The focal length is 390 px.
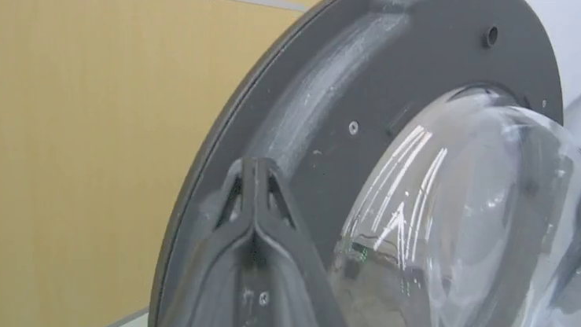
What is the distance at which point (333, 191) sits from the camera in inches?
8.75

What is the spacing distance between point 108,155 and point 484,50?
65.4cm

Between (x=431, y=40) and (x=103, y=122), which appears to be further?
(x=103, y=122)

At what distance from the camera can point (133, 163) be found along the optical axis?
76.3cm

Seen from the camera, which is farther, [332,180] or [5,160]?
[5,160]

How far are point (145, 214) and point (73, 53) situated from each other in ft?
1.18

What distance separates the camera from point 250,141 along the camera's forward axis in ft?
0.67

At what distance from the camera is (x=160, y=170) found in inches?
32.19

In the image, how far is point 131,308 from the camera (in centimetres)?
83.8

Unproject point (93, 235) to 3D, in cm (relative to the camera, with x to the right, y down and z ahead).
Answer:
(-38.3, 14.1, 72.9)

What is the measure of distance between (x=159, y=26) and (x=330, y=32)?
61.4 centimetres

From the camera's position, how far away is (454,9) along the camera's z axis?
258 millimetres

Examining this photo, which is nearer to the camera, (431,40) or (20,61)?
(431,40)

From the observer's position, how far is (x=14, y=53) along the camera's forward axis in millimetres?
545

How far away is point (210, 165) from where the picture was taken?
196 mm

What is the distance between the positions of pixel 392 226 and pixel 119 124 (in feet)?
2.05

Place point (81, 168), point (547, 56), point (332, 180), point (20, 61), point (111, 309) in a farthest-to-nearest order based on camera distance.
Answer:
point (111, 309)
point (81, 168)
point (20, 61)
point (547, 56)
point (332, 180)

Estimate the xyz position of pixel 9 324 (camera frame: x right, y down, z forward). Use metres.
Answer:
(-0.491, 0.283, 0.640)

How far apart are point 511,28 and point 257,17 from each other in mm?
730

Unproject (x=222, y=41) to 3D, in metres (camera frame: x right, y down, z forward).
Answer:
(-0.156, -0.281, 0.873)

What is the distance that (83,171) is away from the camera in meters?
0.68

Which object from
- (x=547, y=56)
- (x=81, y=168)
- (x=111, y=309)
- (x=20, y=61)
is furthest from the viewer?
(x=111, y=309)
